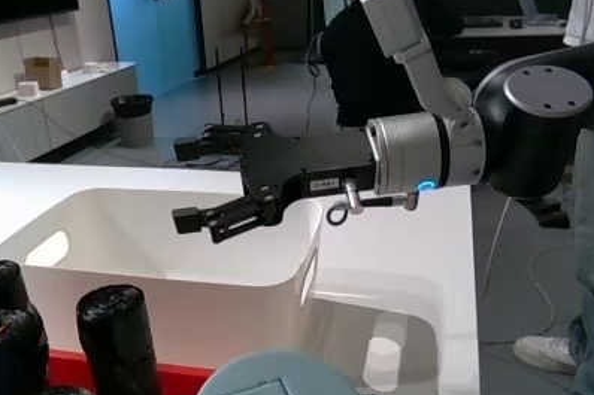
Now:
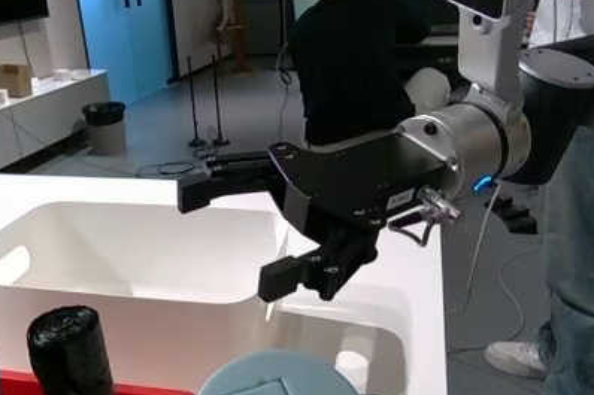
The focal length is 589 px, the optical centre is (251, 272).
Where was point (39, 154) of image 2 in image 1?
[69, 145]
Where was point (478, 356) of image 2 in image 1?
[506, 350]
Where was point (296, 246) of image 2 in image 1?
[327, 235]
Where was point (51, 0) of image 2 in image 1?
out of view
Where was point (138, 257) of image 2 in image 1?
[172, 243]
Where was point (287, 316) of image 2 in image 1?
[319, 302]
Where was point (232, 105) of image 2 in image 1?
[259, 98]
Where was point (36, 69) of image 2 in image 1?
[66, 62]
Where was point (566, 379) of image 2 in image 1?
out of view
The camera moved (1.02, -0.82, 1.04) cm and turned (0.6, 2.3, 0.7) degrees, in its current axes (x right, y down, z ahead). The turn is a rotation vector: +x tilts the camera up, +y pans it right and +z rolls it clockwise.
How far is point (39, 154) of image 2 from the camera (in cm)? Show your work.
In image 1: (69, 145)
Lens distortion: small
Without the rotation = (69, 145) rotated by (-0.6, -2.3, -0.7) degrees = (42, 152)
Shift in x = 42 - 39 = 3 px, too small to triangulate
Estimated depth ≈ 334.2 cm
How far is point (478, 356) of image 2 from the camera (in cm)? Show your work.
In image 1: (506, 350)
Lens distortion: small
Without the rotation = (506, 350) rotated by (-0.6, -2.3, -0.7) degrees = (480, 352)
Shift in y = 352 - 356 = -4 px, too small to triangulate
Estimated depth ≈ 152.8 cm
